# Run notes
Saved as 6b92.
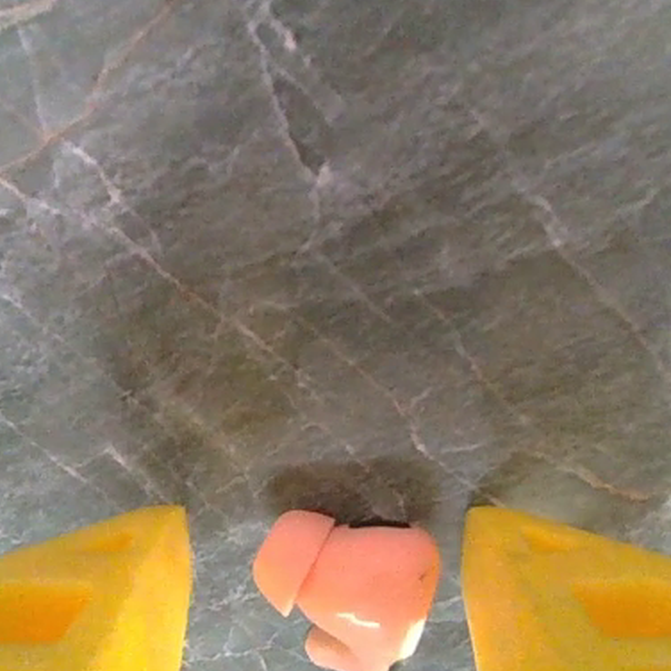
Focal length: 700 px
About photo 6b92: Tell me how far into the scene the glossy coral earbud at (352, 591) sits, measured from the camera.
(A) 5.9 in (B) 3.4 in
B
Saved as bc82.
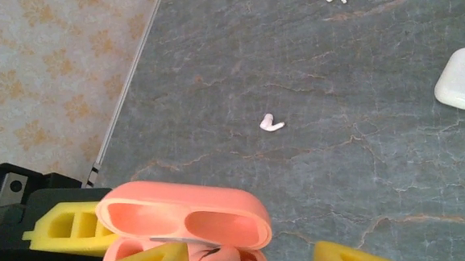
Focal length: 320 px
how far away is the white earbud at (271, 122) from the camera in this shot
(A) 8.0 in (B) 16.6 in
B
